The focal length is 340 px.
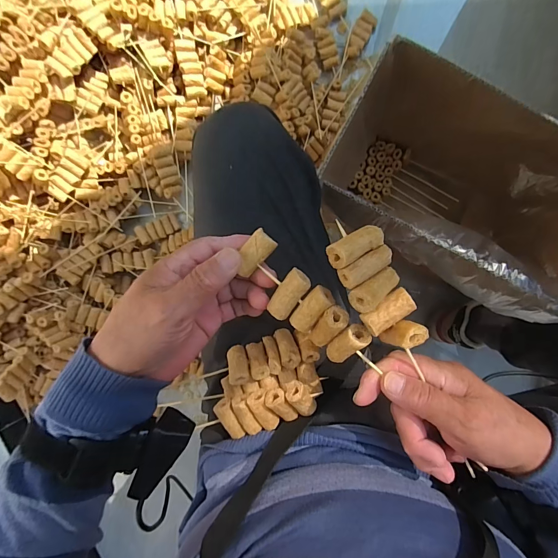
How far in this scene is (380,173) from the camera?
0.671m

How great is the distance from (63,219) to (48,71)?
24.6cm

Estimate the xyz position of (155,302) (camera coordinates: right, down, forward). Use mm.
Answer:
(-80, 17, 237)

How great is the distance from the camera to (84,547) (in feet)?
0.892

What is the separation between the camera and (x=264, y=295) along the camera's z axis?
10.93 inches

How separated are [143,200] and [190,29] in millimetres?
331

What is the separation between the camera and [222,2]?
2.227ft

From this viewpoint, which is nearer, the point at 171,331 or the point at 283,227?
the point at 171,331

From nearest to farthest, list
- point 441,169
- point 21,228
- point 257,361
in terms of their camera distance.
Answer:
point 257,361 → point 441,169 → point 21,228

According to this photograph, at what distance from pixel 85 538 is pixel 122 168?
2.032 feet

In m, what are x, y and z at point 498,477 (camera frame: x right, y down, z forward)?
(0.170, 0.153, 0.241)

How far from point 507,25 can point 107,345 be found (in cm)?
92.8

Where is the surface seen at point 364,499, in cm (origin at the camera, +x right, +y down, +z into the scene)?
(6.4, 16.1, 23.7)

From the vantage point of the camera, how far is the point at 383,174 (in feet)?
2.197

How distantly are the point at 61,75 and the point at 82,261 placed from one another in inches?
12.34

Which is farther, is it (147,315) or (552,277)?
(552,277)

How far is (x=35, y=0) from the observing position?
0.659m

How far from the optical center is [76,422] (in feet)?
0.792

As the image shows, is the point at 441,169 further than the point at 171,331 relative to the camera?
Yes

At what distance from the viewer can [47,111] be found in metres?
0.653

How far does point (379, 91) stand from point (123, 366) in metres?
0.448

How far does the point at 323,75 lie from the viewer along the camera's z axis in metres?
0.718

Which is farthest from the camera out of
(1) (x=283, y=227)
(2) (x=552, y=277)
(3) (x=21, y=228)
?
(3) (x=21, y=228)
